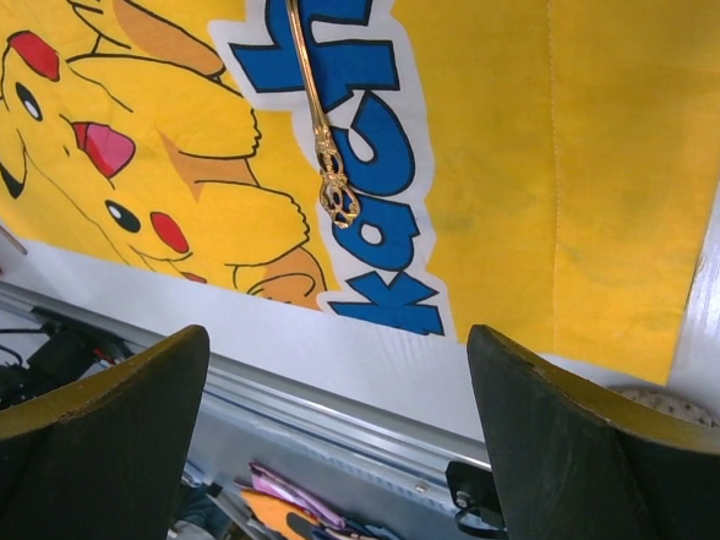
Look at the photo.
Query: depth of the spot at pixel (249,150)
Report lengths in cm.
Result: 21.9
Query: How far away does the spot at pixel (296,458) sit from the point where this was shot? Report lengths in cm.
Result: 54.7
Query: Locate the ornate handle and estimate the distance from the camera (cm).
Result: (315,104), 18.1 cm
